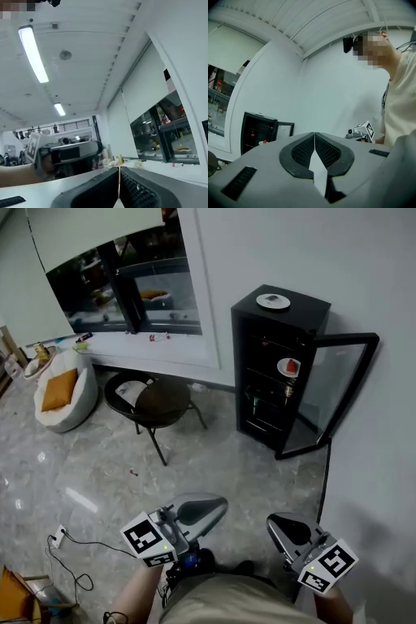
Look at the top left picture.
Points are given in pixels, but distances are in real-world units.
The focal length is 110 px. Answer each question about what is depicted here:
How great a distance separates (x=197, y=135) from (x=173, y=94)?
91.6cm

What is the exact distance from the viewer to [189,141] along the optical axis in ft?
4.324

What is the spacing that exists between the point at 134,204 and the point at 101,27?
7.103 feet

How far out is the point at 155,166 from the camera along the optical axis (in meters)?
1.648

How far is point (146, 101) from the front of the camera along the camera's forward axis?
2.081 m

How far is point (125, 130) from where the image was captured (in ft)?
10.159

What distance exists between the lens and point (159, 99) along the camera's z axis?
1717 millimetres

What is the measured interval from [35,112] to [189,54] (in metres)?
4.730

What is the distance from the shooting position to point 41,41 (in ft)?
5.496

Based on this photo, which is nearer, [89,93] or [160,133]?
[160,133]

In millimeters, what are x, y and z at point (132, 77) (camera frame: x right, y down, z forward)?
(678, -634, 2468)

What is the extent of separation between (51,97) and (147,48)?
3.111 metres

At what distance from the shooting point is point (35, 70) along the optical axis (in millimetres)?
1747

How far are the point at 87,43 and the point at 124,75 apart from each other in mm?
1219

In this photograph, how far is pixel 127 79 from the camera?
271.2cm

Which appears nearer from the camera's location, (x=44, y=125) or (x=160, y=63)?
(x=160, y=63)

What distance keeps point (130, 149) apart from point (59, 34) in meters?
3.272

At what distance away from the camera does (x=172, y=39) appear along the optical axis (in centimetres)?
105.9

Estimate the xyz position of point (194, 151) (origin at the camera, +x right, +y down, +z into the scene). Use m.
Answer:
(1.385, 0.705, 1.180)

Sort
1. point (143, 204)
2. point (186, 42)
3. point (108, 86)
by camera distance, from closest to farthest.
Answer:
point (143, 204)
point (186, 42)
point (108, 86)

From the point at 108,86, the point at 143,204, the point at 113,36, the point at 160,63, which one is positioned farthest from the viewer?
the point at 108,86

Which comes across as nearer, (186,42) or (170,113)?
(186,42)

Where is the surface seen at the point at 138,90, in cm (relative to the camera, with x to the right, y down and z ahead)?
(76.6, -31.1, 230.3)
